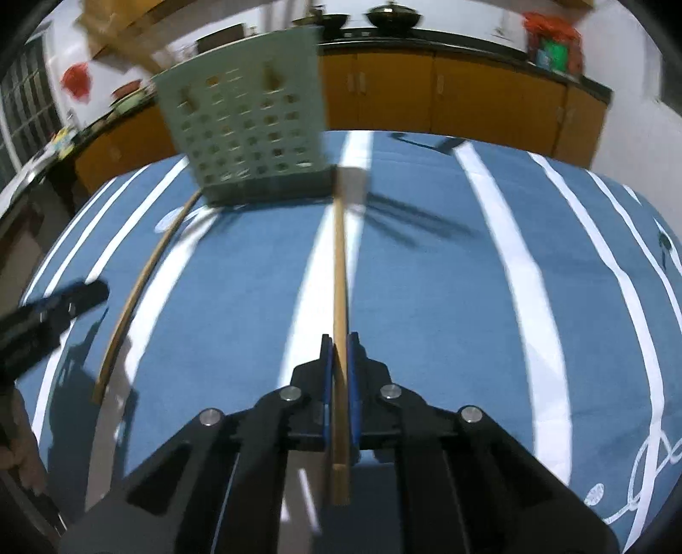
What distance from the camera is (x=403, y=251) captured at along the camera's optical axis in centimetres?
17.1

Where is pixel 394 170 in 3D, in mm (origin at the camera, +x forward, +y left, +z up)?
(239, -54, 106)

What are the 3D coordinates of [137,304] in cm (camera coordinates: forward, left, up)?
(16.3, 16.1, -2.1)

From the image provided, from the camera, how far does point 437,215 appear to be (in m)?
0.192

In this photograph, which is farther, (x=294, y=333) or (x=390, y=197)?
(x=390, y=197)

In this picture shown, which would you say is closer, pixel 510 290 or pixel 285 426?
pixel 285 426

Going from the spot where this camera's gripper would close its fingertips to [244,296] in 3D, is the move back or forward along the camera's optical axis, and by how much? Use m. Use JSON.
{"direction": "forward", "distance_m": 0.030}

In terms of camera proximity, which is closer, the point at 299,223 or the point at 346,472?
the point at 346,472

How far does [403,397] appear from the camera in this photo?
0.076 metres

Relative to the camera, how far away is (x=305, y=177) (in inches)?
8.14

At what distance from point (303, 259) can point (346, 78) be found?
50.13 inches

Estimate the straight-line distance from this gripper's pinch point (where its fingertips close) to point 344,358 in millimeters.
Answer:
9

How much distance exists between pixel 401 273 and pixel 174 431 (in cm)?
16.5

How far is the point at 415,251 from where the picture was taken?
17.0cm

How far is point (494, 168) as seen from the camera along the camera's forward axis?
24.2 cm

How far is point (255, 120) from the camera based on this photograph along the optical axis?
0.533ft

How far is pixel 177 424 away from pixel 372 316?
0.128 meters

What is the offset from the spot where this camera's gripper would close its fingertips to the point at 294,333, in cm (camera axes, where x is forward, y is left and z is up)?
(1.1, 2.5, 0.6)

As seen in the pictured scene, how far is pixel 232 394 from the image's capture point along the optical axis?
11.9 cm

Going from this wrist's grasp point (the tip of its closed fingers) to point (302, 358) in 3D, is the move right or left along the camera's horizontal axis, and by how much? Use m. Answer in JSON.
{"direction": "left", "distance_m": 0.020}

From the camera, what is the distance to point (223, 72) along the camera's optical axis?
0.413ft

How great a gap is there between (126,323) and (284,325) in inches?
5.31

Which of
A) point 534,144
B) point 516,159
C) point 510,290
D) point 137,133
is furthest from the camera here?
point 137,133

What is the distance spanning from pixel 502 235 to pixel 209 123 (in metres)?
0.246

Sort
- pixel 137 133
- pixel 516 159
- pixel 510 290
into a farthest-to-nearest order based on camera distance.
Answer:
1. pixel 137 133
2. pixel 516 159
3. pixel 510 290

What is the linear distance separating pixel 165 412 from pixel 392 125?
1436 millimetres

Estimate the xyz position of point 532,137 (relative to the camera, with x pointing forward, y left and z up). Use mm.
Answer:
(1015, -1091, 791)
